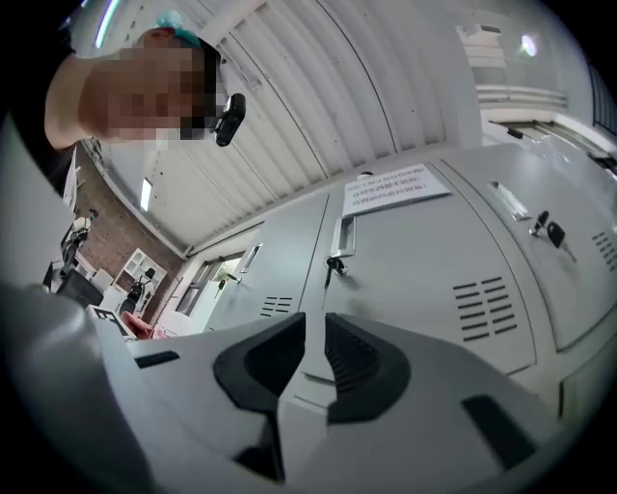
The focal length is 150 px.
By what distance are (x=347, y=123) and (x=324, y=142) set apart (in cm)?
27.9

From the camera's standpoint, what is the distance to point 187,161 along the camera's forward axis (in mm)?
1586

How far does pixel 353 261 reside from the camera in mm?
215

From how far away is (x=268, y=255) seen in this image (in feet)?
1.223

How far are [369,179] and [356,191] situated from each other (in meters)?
0.057

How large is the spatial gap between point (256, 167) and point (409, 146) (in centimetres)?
162.2

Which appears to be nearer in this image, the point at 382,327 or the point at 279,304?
the point at 382,327

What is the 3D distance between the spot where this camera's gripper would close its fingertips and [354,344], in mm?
50

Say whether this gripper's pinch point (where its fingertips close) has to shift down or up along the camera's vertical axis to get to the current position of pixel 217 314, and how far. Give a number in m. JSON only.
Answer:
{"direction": "down", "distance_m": 0.124}

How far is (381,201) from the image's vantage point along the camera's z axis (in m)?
0.268

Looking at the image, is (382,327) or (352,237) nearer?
(382,327)

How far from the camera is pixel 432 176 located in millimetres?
241

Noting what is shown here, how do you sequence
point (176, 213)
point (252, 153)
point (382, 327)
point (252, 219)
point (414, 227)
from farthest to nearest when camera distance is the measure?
point (176, 213) > point (252, 219) > point (252, 153) > point (414, 227) > point (382, 327)

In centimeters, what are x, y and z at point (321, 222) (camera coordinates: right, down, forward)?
(2.4, -5.3, 34.6)

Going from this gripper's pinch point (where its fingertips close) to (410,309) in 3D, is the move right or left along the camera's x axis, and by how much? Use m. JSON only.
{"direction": "right", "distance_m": 0.115}

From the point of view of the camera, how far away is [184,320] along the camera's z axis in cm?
101.3

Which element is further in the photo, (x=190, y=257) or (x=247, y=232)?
(x=190, y=257)

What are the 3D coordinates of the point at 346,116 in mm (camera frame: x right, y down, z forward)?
(303, -1107, 1000)

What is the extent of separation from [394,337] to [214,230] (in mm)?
3428

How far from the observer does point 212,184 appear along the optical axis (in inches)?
72.93

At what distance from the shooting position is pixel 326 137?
1182mm

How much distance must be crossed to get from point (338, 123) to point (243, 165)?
1183 millimetres

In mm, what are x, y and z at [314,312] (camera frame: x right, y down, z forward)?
(5, 96, 196)

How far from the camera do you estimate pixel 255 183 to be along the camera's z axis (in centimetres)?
173.9

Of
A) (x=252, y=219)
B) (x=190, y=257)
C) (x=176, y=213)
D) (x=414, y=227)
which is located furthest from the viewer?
(x=190, y=257)

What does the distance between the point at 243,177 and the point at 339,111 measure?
1.350m

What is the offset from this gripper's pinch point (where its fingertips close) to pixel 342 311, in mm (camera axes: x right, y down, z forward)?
(47, 32, 68)
